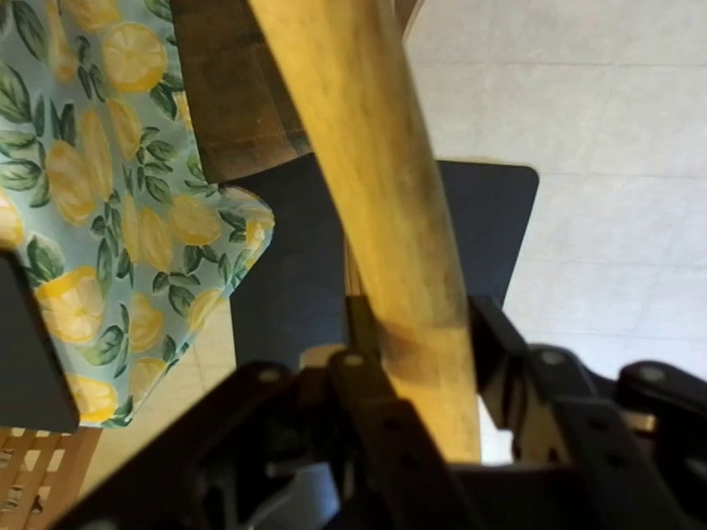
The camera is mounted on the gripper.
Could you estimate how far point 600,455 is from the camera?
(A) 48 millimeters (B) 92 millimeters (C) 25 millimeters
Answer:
B
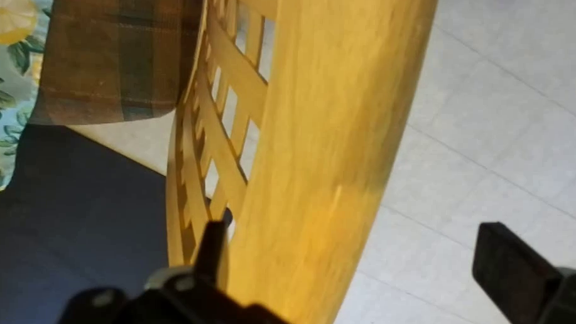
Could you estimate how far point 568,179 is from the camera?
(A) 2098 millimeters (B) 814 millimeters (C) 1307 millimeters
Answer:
C
